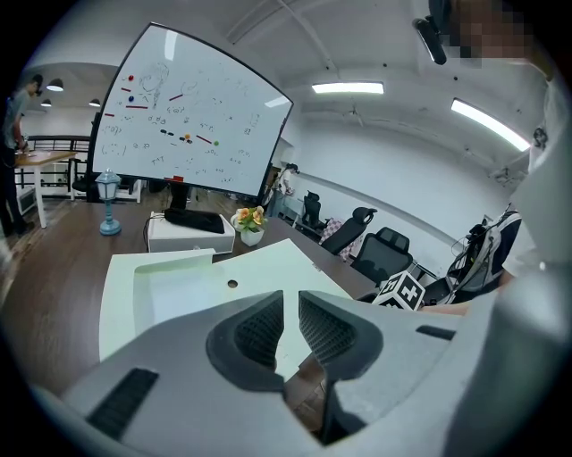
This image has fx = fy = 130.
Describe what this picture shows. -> A wide-angle view past two dark gripper fingers shows a brown desk with pale green sheets, a small lamp-like lantern and a potted plant, with a large whiteboard and office chairs beyond.
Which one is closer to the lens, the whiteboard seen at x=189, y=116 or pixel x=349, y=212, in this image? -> the whiteboard seen at x=189, y=116
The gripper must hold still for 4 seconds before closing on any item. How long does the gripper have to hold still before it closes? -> 4 seconds
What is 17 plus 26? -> 43
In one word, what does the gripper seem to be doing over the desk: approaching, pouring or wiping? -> Approaching
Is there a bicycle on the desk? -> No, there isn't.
